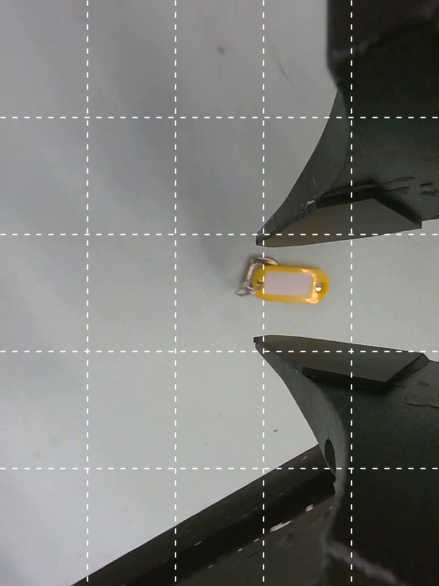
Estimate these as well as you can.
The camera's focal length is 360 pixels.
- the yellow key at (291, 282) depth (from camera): 22.0 centimeters
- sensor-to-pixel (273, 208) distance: 21.5 centimeters
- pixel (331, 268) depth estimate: 22.6 centimeters
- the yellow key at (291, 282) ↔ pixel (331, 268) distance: 2.9 centimeters
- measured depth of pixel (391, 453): 5.1 centimeters
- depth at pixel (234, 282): 22.0 centimeters
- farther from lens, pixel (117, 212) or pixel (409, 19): pixel (117, 212)
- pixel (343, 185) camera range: 6.4 centimeters
